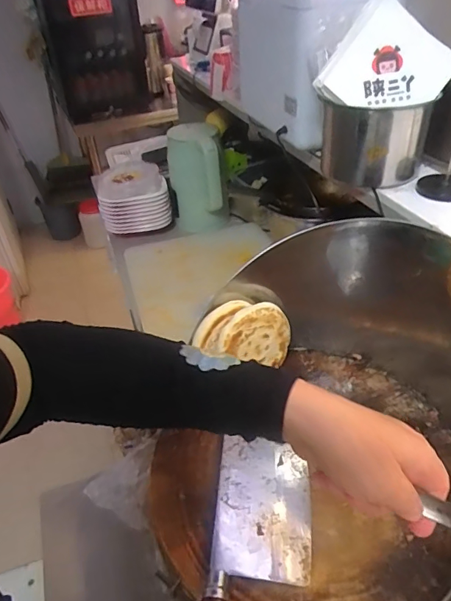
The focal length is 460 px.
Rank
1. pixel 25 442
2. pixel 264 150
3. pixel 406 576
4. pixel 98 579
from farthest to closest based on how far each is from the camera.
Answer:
pixel 264 150 → pixel 25 442 → pixel 98 579 → pixel 406 576

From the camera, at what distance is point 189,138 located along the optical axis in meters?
1.03

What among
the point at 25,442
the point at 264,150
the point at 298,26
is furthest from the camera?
the point at 264,150

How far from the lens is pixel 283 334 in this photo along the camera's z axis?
636 millimetres

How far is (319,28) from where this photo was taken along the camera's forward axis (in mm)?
596

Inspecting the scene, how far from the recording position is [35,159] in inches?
85.15

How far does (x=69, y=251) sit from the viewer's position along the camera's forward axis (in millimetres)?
2213

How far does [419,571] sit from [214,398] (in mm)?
313

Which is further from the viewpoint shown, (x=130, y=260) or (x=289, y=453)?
(x=130, y=260)

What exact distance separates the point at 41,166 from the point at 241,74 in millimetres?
1619

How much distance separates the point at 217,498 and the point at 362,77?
0.53 meters

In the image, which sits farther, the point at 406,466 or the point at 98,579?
the point at 98,579

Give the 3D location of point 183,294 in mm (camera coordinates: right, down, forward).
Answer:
(-93, -14, 1020)

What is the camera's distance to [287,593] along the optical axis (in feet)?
1.45

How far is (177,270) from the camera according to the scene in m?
1.02

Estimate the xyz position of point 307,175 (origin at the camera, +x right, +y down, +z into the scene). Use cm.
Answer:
(19.6, -29.7, 108.8)

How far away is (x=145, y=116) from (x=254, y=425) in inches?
77.20

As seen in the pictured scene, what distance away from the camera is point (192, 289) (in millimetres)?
1005

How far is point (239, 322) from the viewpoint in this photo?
0.59 meters

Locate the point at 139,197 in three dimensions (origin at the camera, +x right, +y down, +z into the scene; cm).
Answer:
(-19.9, -23.9, 106.1)

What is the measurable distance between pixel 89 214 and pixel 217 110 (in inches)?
46.93

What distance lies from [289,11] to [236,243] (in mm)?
520

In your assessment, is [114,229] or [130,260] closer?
[130,260]
